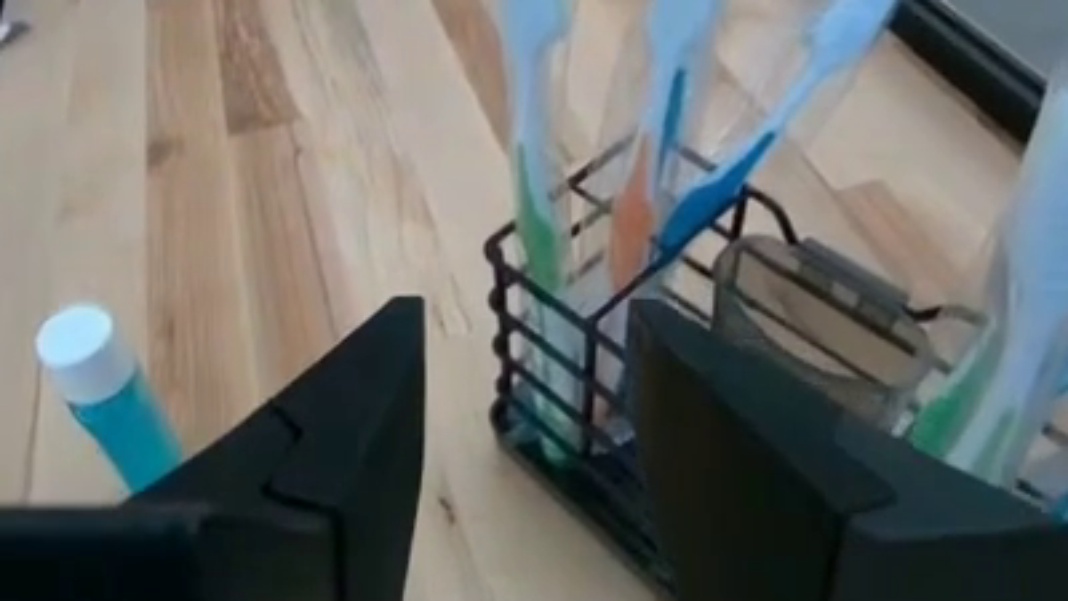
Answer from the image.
The distance between the lens and the white cap is 0.250m.
Width-wise, the white cap comes in at 0.022m.
